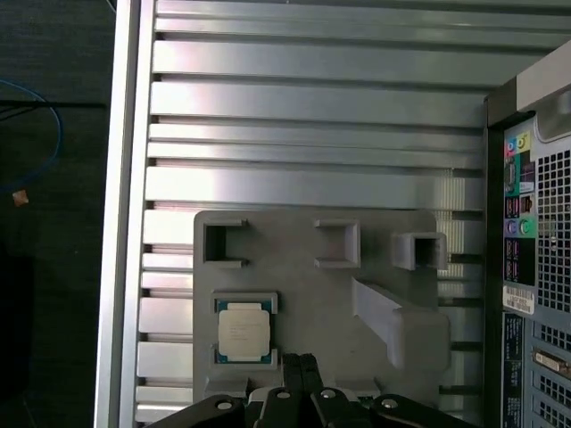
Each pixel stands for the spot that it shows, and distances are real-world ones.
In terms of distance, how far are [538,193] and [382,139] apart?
0.131 meters

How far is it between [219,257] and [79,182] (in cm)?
107.8

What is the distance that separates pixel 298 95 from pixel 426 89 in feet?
0.393

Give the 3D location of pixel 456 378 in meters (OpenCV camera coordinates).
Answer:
(0.154, 0.145, 0.317)

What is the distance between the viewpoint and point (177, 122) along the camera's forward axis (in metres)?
0.326

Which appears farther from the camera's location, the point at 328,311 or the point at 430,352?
the point at 328,311

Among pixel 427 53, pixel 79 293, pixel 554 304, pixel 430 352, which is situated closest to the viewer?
pixel 430 352

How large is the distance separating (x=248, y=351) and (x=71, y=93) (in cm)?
124.7

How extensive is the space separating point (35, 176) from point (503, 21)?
134.1 centimetres

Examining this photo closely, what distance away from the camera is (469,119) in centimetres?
32.6

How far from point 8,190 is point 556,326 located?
1.457 m

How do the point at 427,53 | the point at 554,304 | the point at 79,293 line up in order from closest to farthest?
the point at 554,304 → the point at 427,53 → the point at 79,293

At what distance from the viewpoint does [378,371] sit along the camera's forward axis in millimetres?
310

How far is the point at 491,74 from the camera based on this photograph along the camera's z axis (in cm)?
32.7

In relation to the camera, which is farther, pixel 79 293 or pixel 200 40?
pixel 79 293

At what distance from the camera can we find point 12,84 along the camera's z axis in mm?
1181

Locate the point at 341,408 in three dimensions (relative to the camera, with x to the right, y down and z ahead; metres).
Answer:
(0.015, 0.052, 0.095)

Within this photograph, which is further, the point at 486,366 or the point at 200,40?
the point at 200,40

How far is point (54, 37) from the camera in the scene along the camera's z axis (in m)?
1.190

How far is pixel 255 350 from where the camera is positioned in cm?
29.5

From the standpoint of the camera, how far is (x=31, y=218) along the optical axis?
3.808ft

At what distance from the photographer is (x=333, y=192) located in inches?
12.69

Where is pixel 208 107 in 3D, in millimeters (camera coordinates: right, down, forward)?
(-72, -102, 325)
